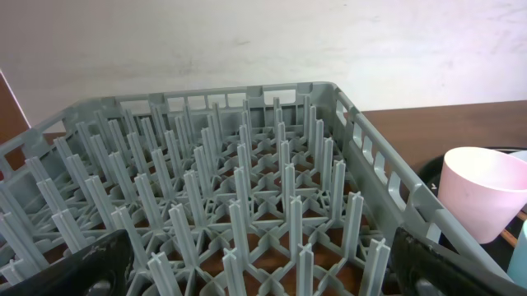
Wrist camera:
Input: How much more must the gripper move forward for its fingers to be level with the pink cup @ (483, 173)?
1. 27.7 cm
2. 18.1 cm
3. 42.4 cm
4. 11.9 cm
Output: 2
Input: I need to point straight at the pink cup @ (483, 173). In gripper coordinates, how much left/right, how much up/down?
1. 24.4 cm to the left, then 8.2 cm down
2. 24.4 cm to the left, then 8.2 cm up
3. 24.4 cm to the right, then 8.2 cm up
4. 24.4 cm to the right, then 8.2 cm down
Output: 4
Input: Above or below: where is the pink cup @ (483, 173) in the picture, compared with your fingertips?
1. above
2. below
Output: 1
